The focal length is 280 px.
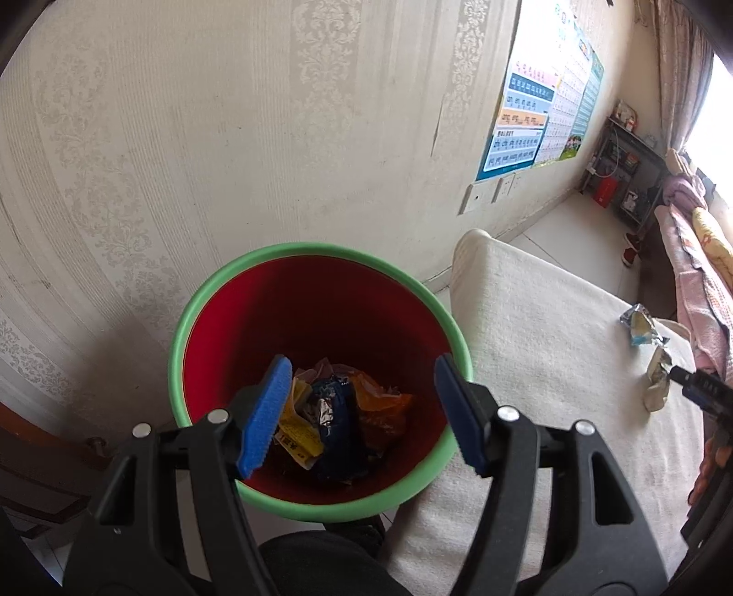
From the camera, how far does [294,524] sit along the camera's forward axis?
1.465 ft

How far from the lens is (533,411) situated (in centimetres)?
20.9

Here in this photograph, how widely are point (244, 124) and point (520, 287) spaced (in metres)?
0.365

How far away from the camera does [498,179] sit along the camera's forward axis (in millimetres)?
690

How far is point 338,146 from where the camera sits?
0.330 m

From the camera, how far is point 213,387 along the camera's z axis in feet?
0.797

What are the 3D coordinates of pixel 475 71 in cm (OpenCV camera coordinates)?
(19.5, -38.1, 35.8)

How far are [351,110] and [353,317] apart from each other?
25.7 cm

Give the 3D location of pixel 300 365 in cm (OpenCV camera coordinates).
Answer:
(-9.0, 10.8, 37.7)

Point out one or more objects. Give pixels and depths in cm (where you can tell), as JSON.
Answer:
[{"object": "red shoe", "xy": [632, 254]}, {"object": "poster", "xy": [541, 105], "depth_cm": 56.4}, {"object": "metal shelf", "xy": [628, 169]}]

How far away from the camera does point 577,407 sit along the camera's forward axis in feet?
0.685

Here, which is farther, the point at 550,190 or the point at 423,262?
the point at 550,190

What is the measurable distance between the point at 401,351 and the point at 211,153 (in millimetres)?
297

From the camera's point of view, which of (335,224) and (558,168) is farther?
(558,168)

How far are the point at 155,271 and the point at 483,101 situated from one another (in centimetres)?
61.5

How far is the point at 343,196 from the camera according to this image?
398 millimetres

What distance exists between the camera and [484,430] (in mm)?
69
